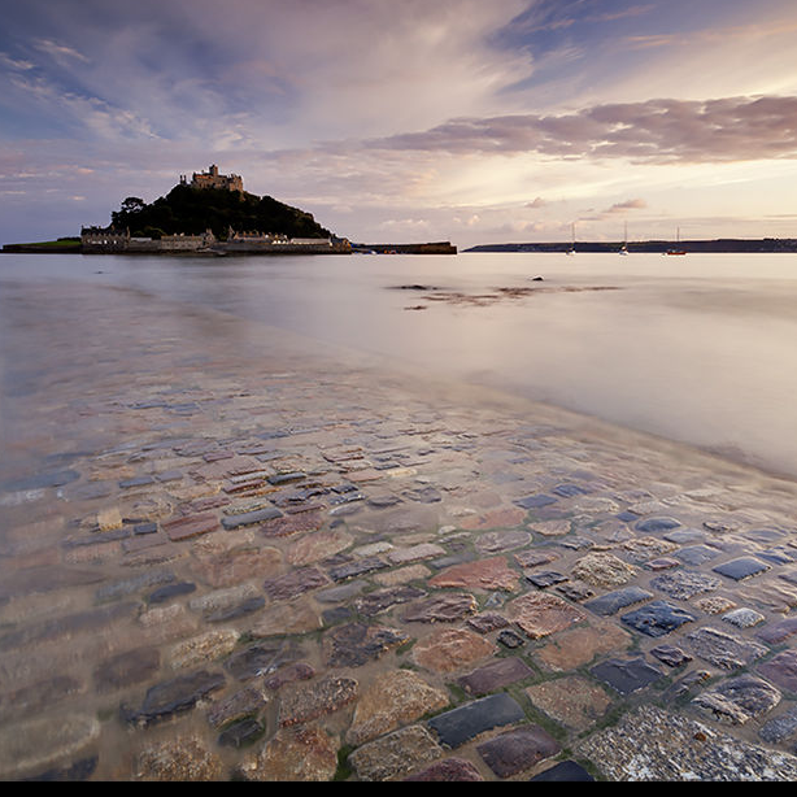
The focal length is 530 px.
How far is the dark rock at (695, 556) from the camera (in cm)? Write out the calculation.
Edge pixels: (677, 559), (720, 551)
True size ≈ 29.9 cm
Apparent size = √((720 − 677)² + (559 − 551)²) = 44 px
Distance from the camera = focal length × true size / apparent size = 530 × 29.9 / 44 = 360.2 cm
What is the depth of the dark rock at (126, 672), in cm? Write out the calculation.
Edge pixels: (94, 679), (159, 657)
True size ≈ 32.4 cm
Apparent size = √((159 − 94)² + (679 − 657)²) = 69 px
Distance from the camera = focal length × true size / apparent size = 530 × 32.4 / 69 = 248.9 cm
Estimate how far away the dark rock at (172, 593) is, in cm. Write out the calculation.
Edge pixels: (148, 598), (195, 584)
True size ≈ 28.8 cm
Apparent size = √((195 − 148)² + (598 − 584)²) = 49 px
Distance from the camera = focal length × true size / apparent size = 530 × 28.8 / 49 = 311.5 cm
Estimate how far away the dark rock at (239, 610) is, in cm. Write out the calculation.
Edge pixels: (207, 621), (264, 598)
True size ≈ 33.8 cm
Apparent size = √((264 − 207)² + (621 − 598)²) = 61 px
Distance from the camera = focal length × true size / apparent size = 530 × 33.8 / 61 = 293.7 cm
